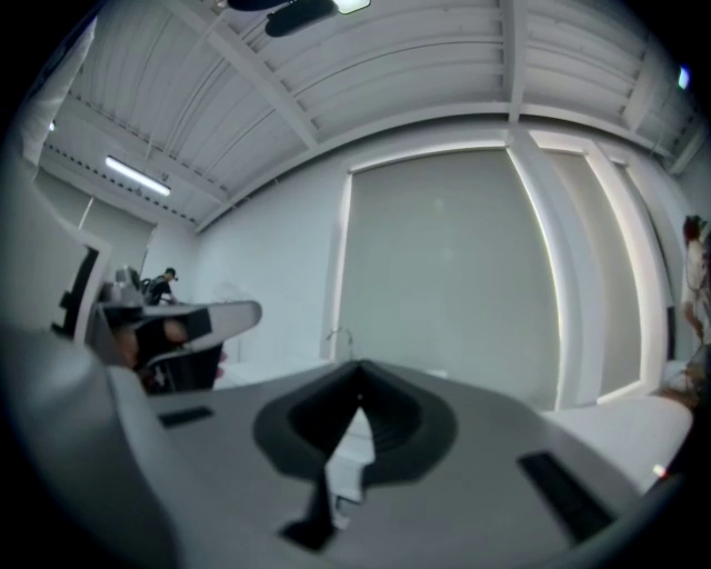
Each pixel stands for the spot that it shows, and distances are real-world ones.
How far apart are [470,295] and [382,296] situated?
1.851 ft

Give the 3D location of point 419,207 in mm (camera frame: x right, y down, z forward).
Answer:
(459, -561, 1181)

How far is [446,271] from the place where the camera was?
3.287 ft

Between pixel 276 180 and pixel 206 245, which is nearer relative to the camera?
pixel 276 180

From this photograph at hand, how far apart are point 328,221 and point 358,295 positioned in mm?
630

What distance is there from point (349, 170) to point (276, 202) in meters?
0.915

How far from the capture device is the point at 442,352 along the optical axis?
897mm

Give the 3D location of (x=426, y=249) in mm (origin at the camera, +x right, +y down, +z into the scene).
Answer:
(456, -212, 1089)

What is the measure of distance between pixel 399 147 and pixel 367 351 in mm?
1721

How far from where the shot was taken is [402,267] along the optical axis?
3.708ft

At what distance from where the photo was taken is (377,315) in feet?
3.687

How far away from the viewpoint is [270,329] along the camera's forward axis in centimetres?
125.9

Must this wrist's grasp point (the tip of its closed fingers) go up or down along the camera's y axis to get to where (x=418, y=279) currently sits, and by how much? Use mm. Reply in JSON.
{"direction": "up", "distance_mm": 60}

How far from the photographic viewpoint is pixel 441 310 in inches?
37.81

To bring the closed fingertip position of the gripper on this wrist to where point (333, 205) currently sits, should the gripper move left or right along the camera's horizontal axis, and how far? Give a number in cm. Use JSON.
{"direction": "left", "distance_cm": 20.4}

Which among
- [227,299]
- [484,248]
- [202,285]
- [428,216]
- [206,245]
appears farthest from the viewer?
[206,245]

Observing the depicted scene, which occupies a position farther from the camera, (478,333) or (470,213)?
(470,213)

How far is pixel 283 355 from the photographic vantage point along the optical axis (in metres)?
1.143

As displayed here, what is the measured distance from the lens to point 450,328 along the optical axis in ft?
2.999

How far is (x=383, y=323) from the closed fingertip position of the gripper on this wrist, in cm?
102.6

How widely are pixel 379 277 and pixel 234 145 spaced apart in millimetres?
2276

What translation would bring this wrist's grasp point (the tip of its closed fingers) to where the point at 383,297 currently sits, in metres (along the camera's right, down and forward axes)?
(0.176, 0.062, 1.030)

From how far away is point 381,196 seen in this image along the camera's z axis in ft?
4.426

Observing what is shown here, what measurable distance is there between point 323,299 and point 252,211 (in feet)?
5.926

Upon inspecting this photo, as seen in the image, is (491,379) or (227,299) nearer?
(491,379)

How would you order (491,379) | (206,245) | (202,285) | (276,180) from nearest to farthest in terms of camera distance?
(491,379) < (276,180) < (202,285) < (206,245)

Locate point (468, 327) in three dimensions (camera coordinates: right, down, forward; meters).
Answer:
(0.645, 0.277, 0.872)
